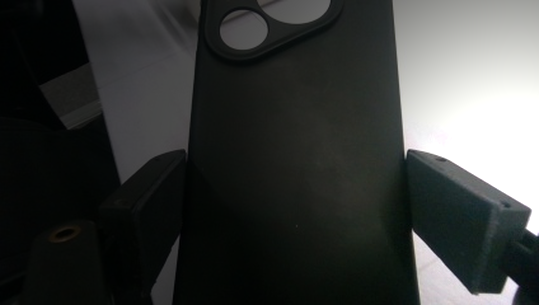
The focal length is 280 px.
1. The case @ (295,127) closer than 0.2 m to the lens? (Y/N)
Y
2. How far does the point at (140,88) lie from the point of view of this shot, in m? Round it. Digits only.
0.30
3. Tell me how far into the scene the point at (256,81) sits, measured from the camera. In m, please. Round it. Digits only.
0.09
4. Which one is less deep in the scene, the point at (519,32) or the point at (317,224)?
point at (317,224)
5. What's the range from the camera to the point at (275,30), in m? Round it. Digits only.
0.09
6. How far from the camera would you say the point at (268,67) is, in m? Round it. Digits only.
0.09
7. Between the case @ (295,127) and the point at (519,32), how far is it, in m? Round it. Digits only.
0.32
